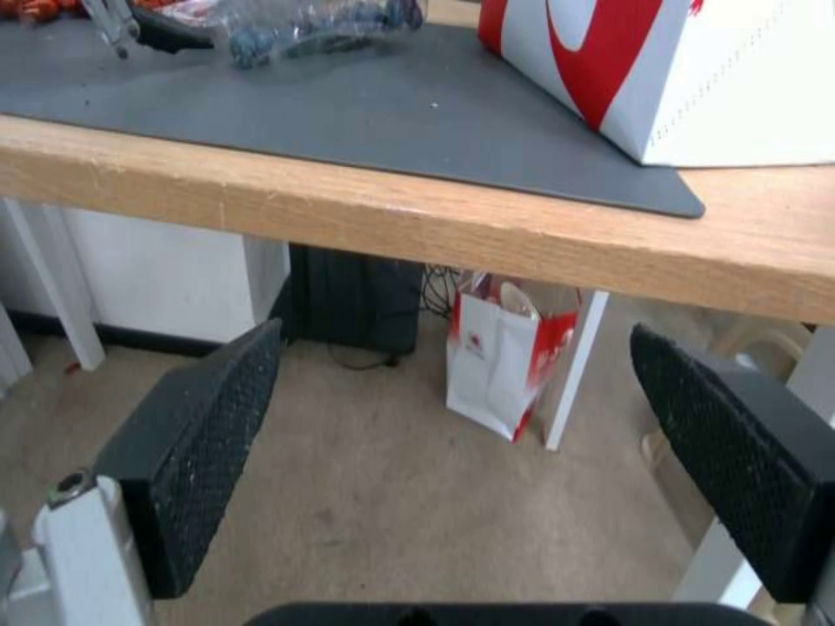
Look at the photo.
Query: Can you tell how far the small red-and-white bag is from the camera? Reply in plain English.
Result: Its depth is about 104.5cm.
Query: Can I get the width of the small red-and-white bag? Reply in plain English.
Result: 27.1cm
